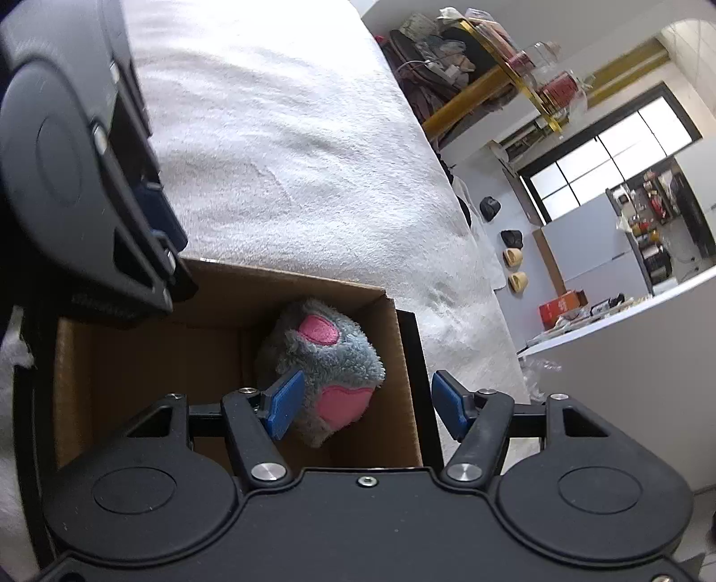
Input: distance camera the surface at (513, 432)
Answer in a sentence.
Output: In this image, the depth of the surface at (513, 432) is roughly 3.3in.
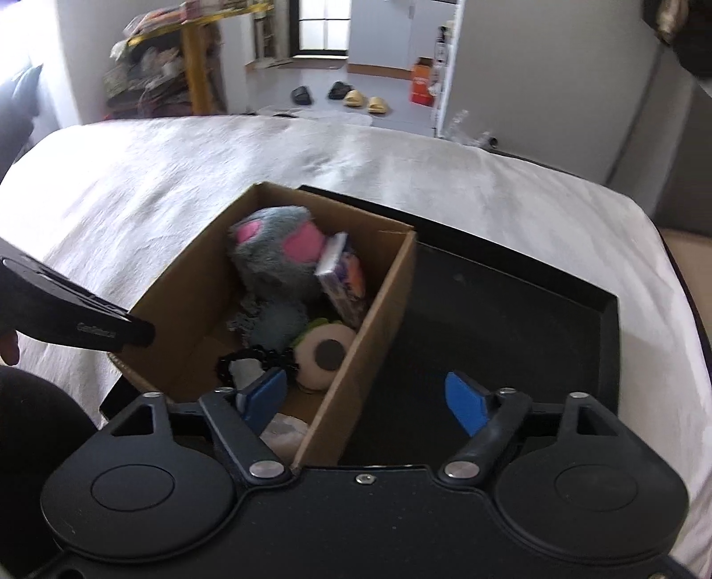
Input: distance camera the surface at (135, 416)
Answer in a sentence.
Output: In this image, the depth of the surface at (135, 416) is roughly 2.8in.
